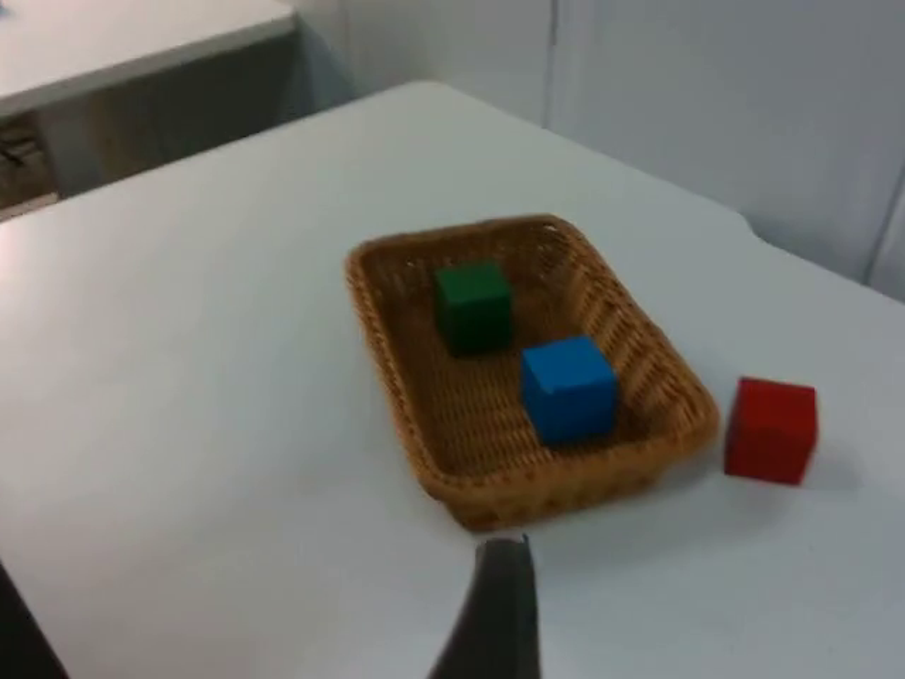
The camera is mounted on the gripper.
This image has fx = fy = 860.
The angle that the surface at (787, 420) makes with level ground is 1 degree.
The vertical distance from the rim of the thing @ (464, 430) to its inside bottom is 6 centimeters.
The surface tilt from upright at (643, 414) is 18 degrees.
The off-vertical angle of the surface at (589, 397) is 2 degrees.
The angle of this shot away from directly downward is 51 degrees.
